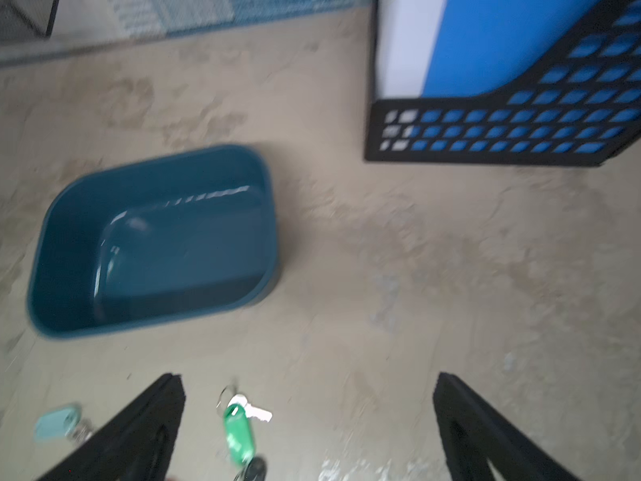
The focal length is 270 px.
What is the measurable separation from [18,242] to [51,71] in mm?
333

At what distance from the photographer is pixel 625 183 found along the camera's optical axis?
0.312 m

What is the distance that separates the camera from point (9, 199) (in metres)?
0.373

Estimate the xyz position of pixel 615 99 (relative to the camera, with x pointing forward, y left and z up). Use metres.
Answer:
(0.241, -0.251, 0.112)

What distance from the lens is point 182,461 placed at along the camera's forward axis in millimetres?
246

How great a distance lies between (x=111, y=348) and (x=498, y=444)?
0.356m

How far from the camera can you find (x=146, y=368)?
27.6 cm

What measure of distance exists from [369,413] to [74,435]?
11.56 inches

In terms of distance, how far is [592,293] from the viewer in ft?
0.903

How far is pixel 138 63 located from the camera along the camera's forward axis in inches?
17.88

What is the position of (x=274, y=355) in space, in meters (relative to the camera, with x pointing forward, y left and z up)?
(0.273, 0.047, -0.108)

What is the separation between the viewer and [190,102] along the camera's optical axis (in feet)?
1.337

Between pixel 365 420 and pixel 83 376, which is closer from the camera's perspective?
pixel 365 420

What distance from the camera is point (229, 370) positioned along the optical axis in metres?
0.271

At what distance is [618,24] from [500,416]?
26.5cm

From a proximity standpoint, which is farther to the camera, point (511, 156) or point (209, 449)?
point (511, 156)

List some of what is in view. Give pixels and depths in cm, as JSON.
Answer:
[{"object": "stiff tag", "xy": [237, 432], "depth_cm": 25.0}]

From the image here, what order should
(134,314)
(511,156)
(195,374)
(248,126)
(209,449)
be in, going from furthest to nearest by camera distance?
(248,126) > (511,156) > (134,314) > (195,374) > (209,449)
